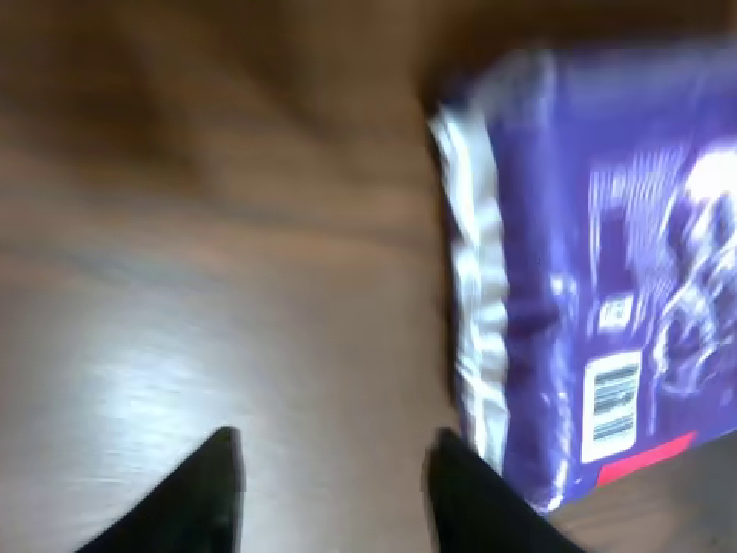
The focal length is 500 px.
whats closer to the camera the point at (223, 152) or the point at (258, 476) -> The point at (223, 152).
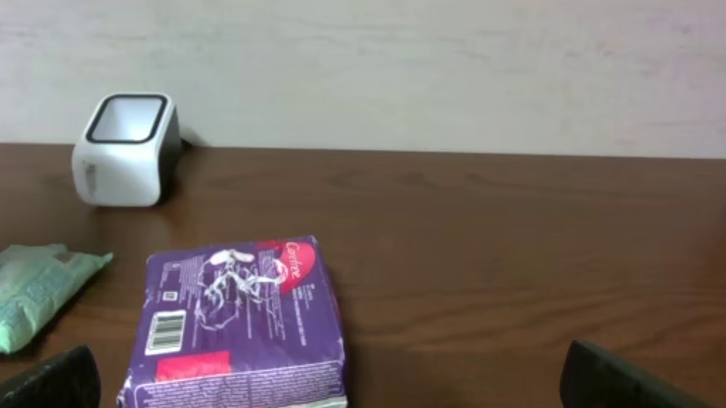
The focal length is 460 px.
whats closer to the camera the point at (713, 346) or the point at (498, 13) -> The point at (713, 346).
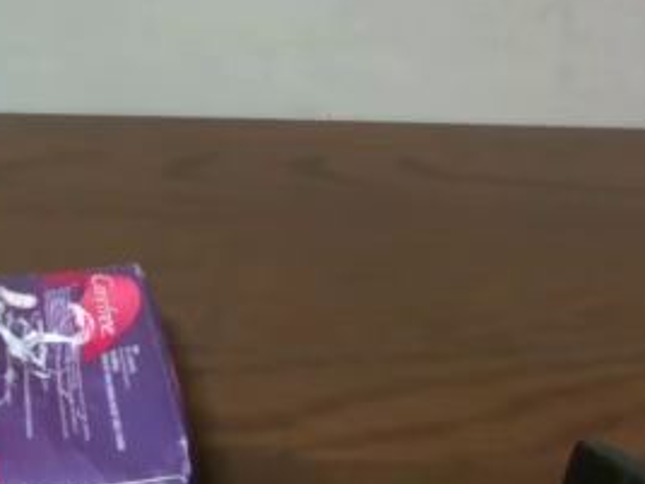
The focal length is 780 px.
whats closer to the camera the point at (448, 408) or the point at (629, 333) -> The point at (448, 408).
